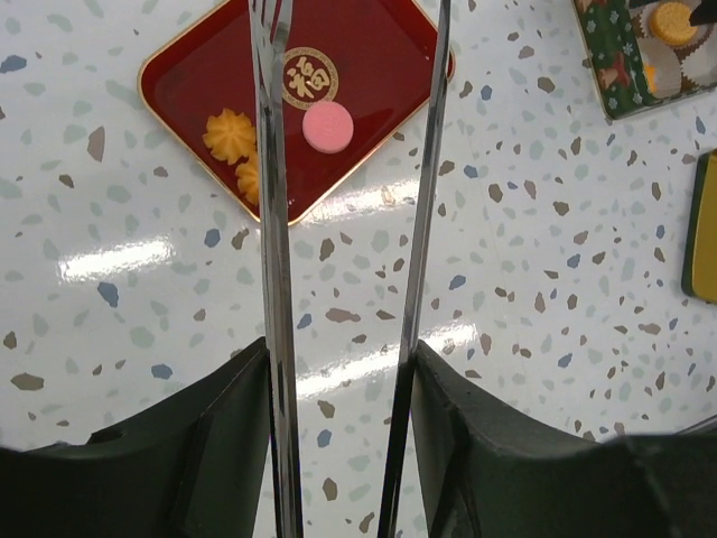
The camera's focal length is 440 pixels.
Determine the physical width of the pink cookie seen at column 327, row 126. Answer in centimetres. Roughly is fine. ~4 cm
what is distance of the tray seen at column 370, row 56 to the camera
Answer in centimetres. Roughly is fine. ~39 cm
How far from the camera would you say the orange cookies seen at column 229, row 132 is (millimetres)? ~348 mm
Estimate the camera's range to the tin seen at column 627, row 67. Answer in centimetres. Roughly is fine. ~42 cm
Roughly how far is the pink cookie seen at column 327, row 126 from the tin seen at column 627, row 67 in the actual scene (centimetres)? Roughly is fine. ~30 cm
